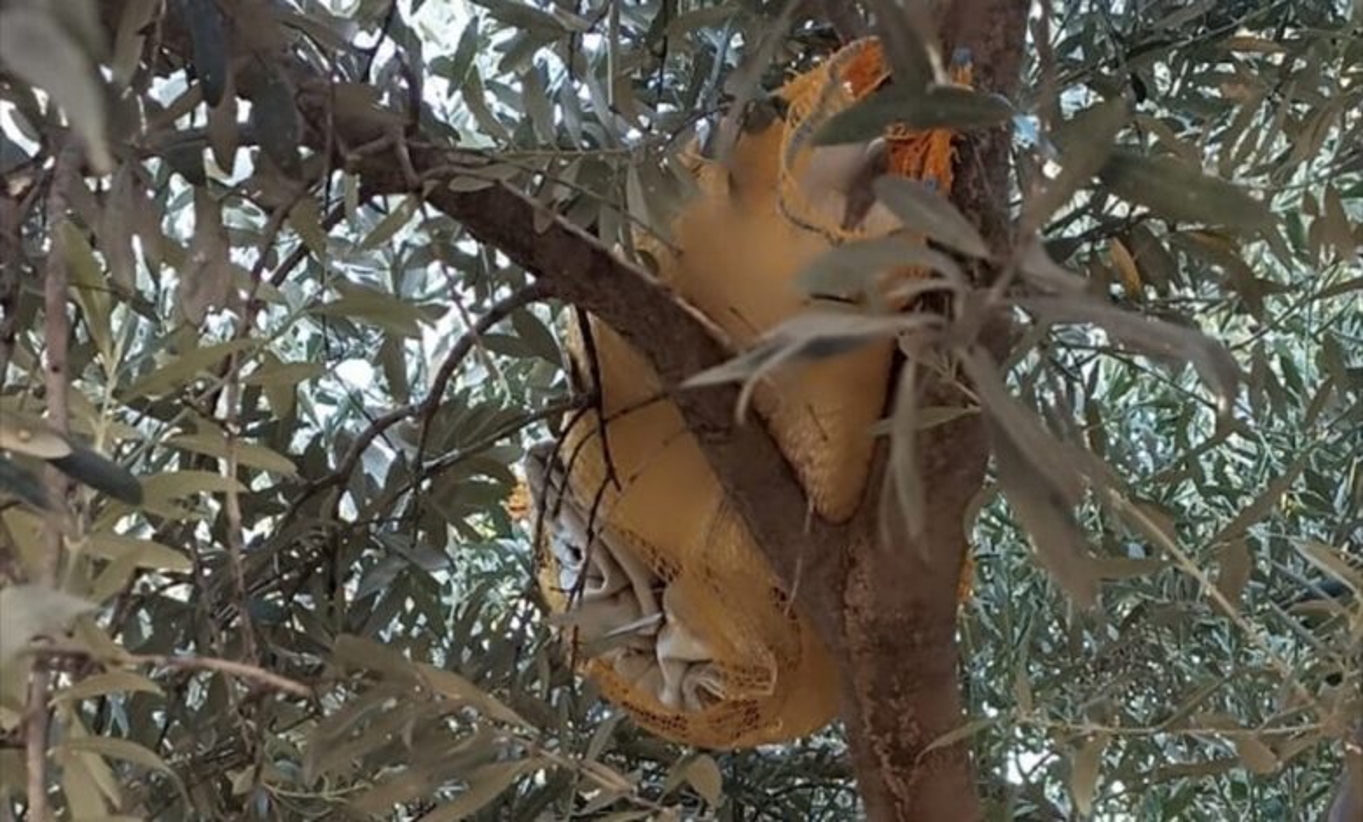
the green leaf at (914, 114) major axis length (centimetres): 8
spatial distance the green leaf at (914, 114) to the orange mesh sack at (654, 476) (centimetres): 62
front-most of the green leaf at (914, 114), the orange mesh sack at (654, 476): green leaf
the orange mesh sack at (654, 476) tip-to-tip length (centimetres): 44
